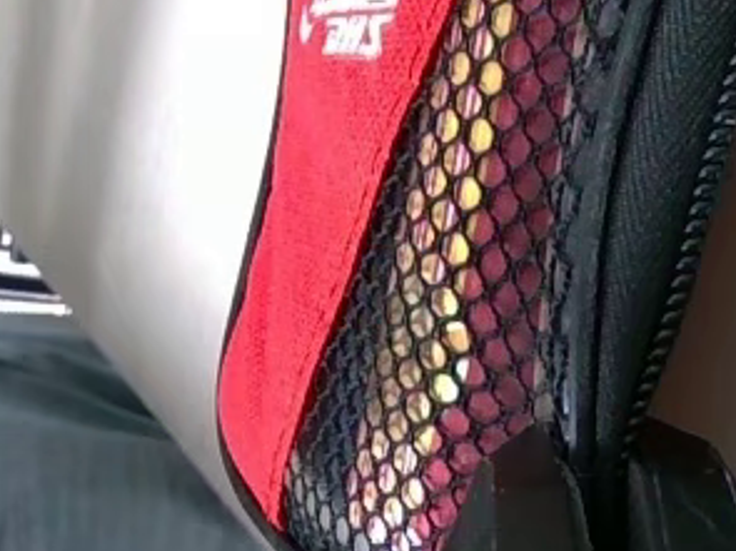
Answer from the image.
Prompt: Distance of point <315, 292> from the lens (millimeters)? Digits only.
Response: 148

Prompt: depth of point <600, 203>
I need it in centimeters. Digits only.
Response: 8.5

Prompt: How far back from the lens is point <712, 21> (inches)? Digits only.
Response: 3.2

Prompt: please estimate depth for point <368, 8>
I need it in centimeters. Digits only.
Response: 14.9

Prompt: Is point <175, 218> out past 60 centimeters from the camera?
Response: Nope.

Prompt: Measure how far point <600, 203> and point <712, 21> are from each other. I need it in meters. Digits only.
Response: 0.018

